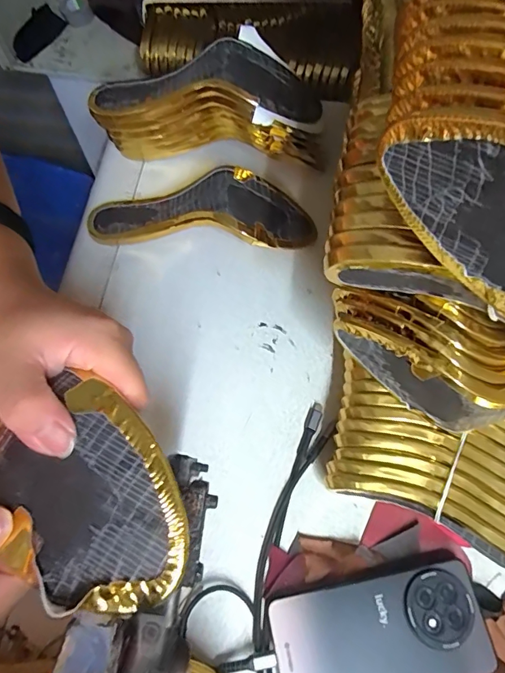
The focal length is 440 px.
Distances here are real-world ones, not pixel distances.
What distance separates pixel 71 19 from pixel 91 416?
2.416ft

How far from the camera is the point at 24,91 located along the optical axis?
1006mm

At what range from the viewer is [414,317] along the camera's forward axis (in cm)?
29.4

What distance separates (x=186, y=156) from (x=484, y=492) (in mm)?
462

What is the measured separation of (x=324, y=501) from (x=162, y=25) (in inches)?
24.97

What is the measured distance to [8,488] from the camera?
0.209 m

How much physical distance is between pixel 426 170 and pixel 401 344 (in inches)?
5.01

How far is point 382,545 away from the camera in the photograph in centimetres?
37.5

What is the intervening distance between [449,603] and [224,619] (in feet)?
0.585

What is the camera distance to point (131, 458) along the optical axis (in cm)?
21.7

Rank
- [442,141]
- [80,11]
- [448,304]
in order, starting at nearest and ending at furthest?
[442,141] < [448,304] < [80,11]

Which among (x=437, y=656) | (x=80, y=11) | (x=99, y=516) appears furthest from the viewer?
(x=80, y=11)

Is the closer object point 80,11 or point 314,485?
point 314,485

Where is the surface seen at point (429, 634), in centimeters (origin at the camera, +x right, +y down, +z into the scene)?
(13.4, 22.6, 33.6)

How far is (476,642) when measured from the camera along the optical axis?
0.336 metres

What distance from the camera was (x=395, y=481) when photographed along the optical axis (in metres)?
0.344

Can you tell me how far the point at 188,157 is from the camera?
1.714ft

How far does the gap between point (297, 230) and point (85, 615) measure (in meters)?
0.380

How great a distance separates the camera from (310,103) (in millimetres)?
455

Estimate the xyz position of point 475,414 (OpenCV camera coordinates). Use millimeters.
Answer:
(151, 53, 297)

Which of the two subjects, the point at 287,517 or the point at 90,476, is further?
the point at 287,517

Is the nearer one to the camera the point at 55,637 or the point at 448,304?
the point at 448,304

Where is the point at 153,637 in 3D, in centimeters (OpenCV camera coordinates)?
(-4.1, 12.4, 18.2)
